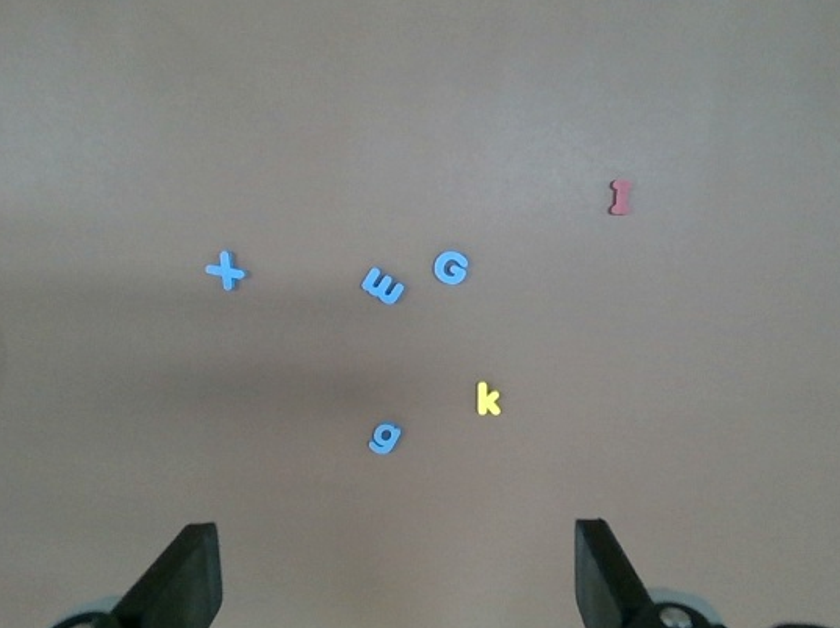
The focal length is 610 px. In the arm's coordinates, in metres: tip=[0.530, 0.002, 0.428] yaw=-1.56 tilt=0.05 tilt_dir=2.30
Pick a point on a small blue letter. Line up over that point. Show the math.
Small blue letter: at (451, 264)
Spot straight below the gripper: (440, 305)
Gap right in the image: about 0.011 m
Gap up in the image: about 0.040 m
Image right, in the arm's axes = (cos(yaw), sin(yaw)) = (cos(-1.56), sin(-1.56)) = (0.011, -1.000)
Image up, in the arm's axes = (-sin(yaw), cos(yaw)) = (1.000, 0.011)
Move = gap right * image right + gap up * image up = 0.011 * (0.011, -1.000) + 0.040 * (1.000, 0.011) = (0.040, -0.011) m
Target = tip + move = (0.530, 0.002) + (0.040, -0.011) = (0.570, -0.009) m
Distance to move = sqrt(0.040^2 + (-0.011)^2) = 0.041 m
Lined up before the move (within 0.02 m)? 0.041 >= 0.02, so no
